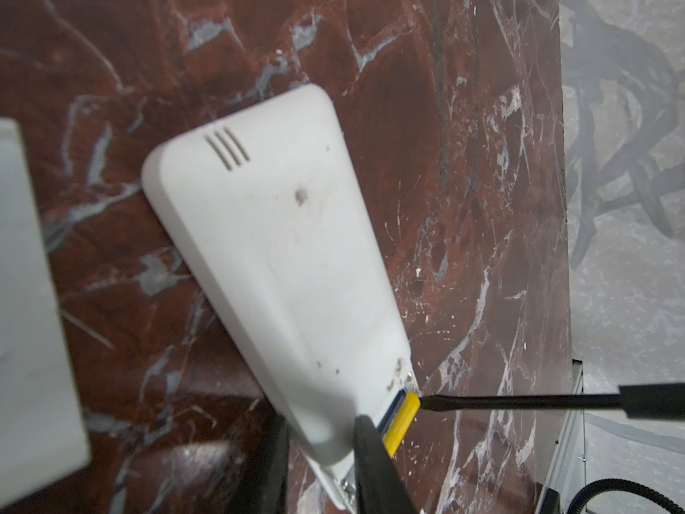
I need to know which is nearer the camera, the white remote control or the yellow battery. The white remote control
